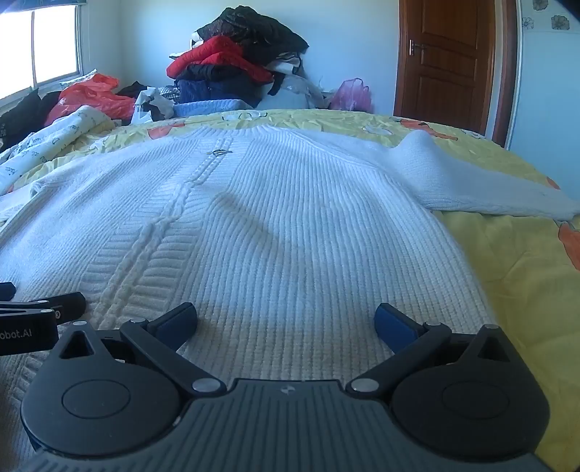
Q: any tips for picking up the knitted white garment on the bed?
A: pinch a fold of the fabric gently and lift slowly so the knit doesn't snag or stretch.
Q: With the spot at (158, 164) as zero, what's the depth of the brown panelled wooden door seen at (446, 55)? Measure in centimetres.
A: by 119.3 cm
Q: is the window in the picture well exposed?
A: no, it's blown out to bright white, so you can't see anything outside.
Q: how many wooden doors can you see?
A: just one
